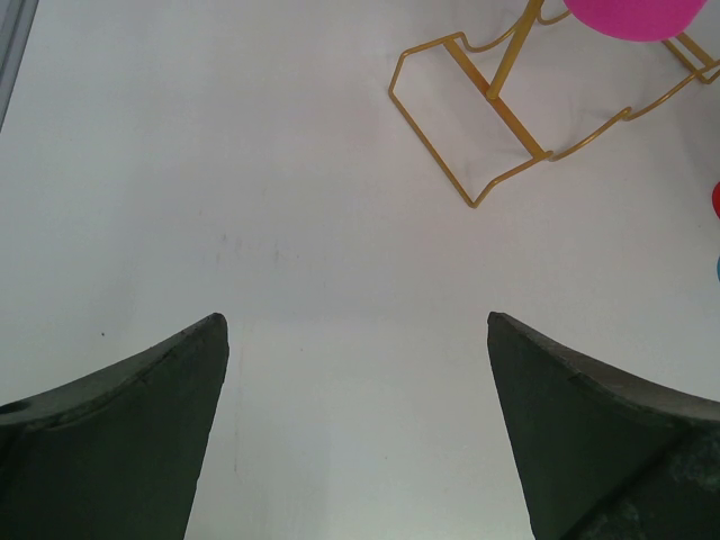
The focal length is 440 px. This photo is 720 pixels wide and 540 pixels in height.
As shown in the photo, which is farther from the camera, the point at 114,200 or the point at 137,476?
the point at 114,200

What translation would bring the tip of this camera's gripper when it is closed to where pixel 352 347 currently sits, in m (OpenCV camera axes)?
(-0.006, 0.043, 0.205)

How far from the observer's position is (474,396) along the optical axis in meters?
0.350

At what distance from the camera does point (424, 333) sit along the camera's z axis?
1.195 ft

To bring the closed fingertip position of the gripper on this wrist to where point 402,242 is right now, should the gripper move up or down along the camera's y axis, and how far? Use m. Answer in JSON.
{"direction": "up", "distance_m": 0.044}

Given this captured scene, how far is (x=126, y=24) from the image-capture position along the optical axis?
444 millimetres

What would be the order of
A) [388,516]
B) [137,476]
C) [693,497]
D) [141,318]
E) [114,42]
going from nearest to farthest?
1. [693,497]
2. [137,476]
3. [388,516]
4. [141,318]
5. [114,42]

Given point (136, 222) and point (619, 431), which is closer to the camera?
point (619, 431)

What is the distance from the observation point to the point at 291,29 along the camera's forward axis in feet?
1.514

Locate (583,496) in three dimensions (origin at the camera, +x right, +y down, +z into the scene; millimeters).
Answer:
(44, 45, 86)

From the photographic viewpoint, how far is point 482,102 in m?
0.451

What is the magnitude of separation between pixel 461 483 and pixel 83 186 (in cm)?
39.9

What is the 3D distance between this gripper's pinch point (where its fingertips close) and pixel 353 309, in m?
0.216

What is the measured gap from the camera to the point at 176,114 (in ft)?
1.354

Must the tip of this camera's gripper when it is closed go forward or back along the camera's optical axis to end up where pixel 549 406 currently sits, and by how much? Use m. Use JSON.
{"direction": "back", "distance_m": 0.048}

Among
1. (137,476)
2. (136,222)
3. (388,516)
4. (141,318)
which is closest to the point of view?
(137,476)

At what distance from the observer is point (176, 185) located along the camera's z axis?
38.8 cm

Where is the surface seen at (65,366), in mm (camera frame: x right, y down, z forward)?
(-226, 72, 329)

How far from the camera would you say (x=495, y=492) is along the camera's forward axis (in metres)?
0.328

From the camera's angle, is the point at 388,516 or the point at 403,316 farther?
the point at 403,316

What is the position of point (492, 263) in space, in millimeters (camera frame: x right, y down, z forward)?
(115, -6, 391)

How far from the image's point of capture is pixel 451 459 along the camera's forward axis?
33.3 centimetres

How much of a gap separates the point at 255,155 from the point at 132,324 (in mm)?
181

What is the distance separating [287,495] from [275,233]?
0.680 ft

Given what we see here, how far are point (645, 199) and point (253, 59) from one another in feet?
1.371

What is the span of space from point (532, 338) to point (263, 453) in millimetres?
265

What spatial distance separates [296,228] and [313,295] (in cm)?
6.2
